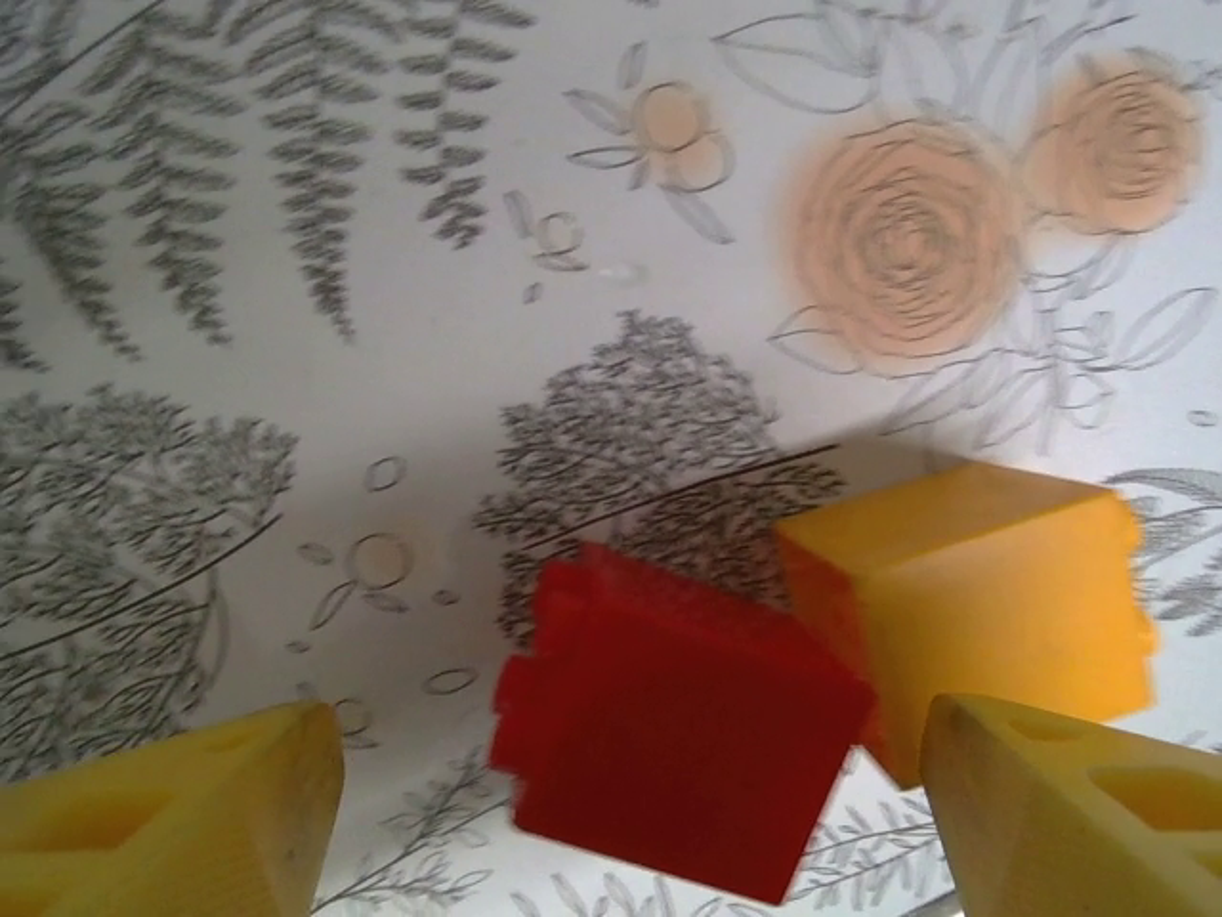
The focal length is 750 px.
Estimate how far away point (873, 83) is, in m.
0.12
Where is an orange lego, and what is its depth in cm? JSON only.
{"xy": [974, 602], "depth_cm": 9.9}
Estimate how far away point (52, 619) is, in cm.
11.0
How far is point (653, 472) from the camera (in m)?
0.12
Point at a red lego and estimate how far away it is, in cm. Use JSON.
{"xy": [669, 736], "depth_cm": 9.2}
